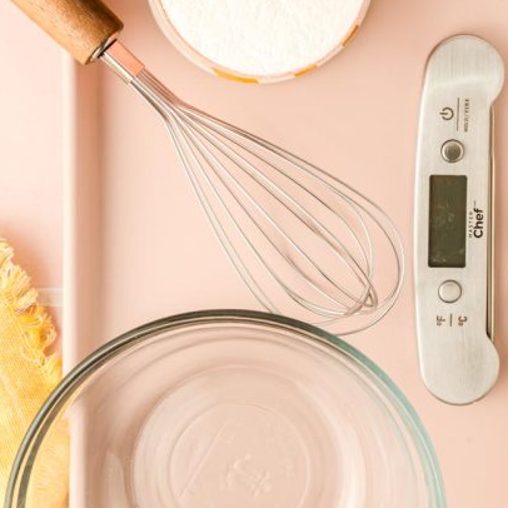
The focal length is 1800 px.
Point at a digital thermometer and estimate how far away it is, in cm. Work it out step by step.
Position in the image: (456, 220)
Opposite edges: (452, 403), (458, 35)
Apparent size = sqrt((458 - 452)**2 + (403 - 35)**2) = 368 px
Physical size ~ 15.4 cm
Depth = focal length * physical size / apparent size = 1800 * 15.4 / 368 = 75.3 cm
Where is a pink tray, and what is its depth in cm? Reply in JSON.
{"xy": [373, 152], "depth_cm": 75.8}
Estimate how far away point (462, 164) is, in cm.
75.2
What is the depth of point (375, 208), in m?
0.757
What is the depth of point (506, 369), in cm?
75.8
